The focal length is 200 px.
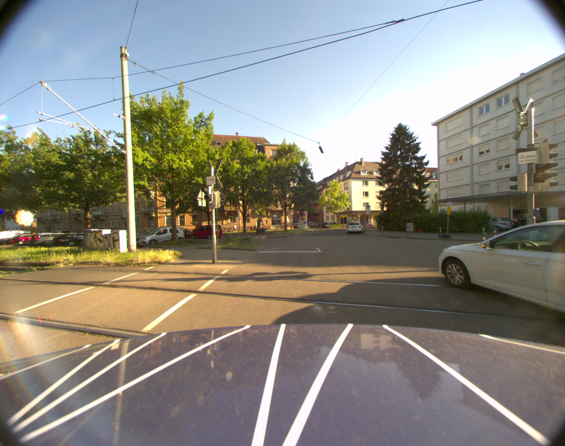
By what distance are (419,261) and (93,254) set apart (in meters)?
14.9

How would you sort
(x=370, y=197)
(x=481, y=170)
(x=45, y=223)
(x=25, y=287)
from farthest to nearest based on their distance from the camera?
(x=45, y=223) → (x=370, y=197) → (x=481, y=170) → (x=25, y=287)

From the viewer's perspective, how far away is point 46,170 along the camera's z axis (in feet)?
59.0

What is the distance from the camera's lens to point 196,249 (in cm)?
1367

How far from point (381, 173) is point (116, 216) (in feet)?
176

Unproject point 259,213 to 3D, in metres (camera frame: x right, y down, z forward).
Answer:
(-4.73, -2.33, 39.47)

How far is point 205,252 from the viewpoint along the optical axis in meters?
12.4

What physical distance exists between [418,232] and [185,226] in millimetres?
40454

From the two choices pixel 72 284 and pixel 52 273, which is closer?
pixel 72 284

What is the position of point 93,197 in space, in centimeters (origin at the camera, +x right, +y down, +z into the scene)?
(-1762, -258, 1839)

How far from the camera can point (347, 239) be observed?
1811 cm

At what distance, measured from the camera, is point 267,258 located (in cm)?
972

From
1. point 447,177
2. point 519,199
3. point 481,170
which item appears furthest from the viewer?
point 447,177

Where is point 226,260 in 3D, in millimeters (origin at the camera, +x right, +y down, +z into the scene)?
(-2750, 1693, 9533)

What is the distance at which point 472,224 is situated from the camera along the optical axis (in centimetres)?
1980

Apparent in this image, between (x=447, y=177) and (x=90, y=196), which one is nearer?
(x=90, y=196)

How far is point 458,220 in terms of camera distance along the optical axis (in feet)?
66.5

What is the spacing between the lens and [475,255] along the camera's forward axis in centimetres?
387

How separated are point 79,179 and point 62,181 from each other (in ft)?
11.6

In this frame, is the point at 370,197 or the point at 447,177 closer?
the point at 447,177

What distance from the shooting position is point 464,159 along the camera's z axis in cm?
3204

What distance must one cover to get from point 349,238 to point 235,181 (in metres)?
16.8

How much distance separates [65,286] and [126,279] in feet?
4.84
